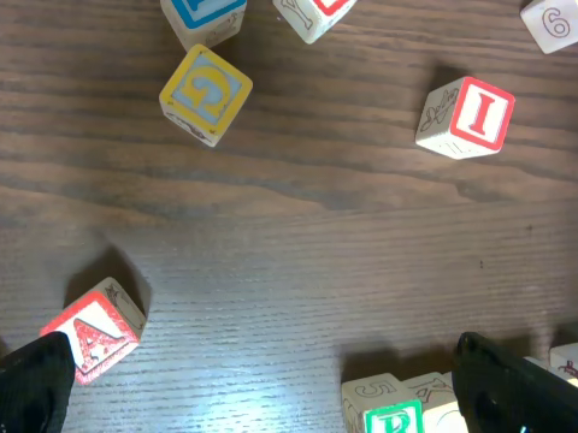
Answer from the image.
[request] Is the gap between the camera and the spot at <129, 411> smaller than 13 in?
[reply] yes
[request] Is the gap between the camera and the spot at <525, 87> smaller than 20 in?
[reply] yes
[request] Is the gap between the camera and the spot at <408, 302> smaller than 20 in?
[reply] yes
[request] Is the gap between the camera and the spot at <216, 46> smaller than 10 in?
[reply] yes
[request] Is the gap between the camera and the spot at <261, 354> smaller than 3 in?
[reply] no
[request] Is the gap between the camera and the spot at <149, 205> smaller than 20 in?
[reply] yes
